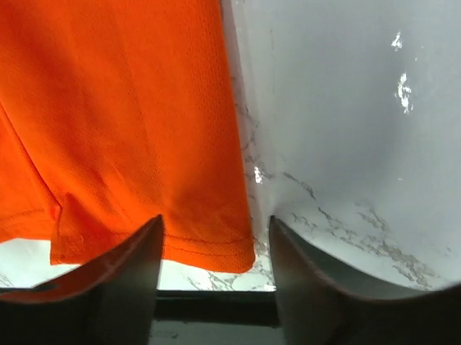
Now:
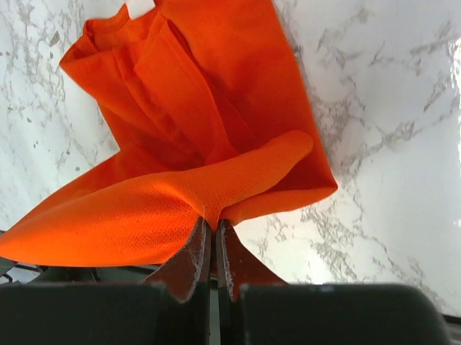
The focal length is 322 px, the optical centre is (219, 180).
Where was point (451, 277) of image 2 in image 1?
[438, 220]
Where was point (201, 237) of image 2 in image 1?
on the gripper
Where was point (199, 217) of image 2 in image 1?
moved
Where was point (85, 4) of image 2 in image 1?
out of view
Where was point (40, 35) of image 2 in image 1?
out of view
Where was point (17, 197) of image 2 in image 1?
out of view
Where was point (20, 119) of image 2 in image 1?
out of view
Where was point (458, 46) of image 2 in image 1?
out of view
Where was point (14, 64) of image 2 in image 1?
out of view
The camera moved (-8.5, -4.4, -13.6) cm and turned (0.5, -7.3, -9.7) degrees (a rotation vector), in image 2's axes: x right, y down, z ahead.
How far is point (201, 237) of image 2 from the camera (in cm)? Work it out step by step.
Same point in image 1: it moves with the camera, so can't triangulate
Depth ~ 11.4 cm
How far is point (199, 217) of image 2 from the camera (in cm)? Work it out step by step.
Same point in image 1: it moved, so can't triangulate
Depth ~ 14.2 cm
